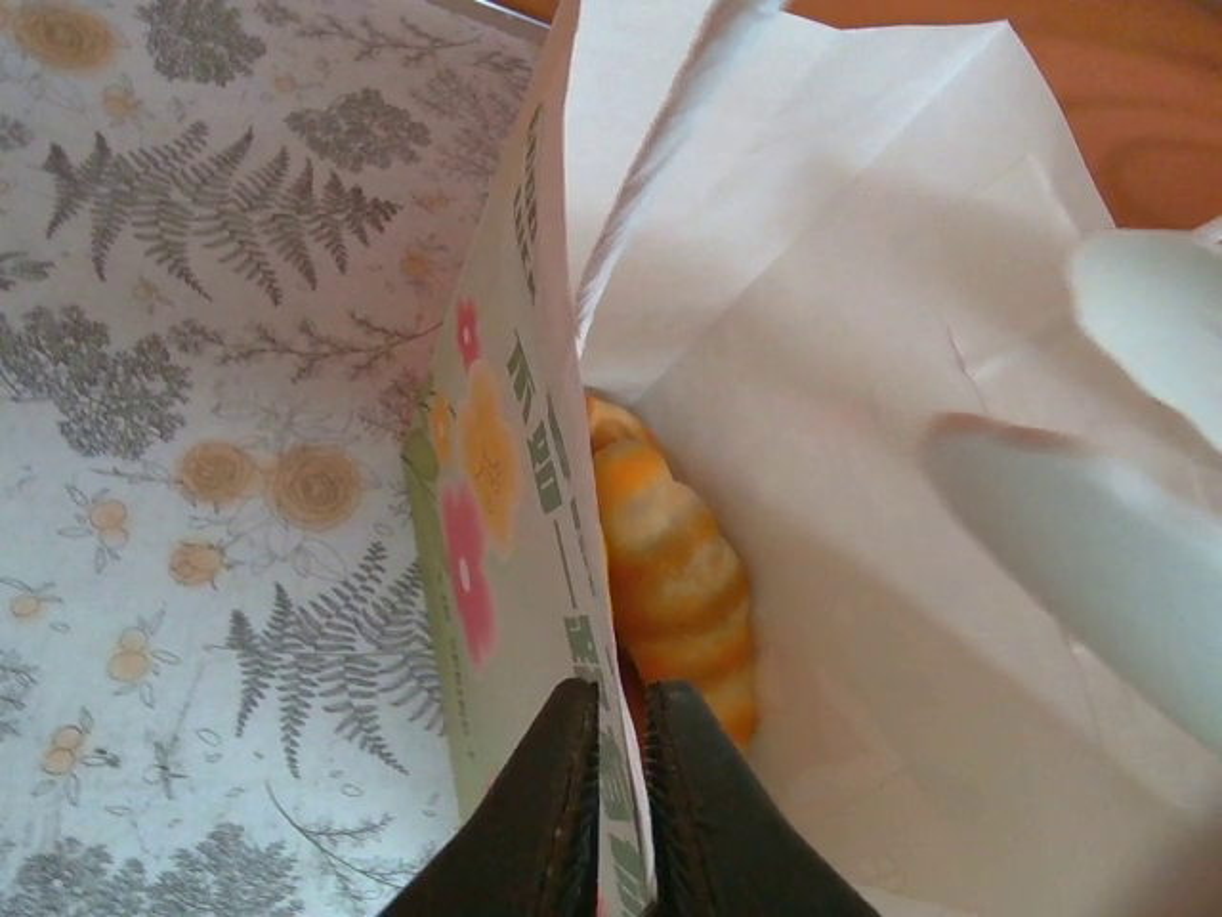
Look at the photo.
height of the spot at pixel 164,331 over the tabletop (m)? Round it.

0.00 m

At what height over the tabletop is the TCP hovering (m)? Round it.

0.25 m

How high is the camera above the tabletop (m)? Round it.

0.35 m

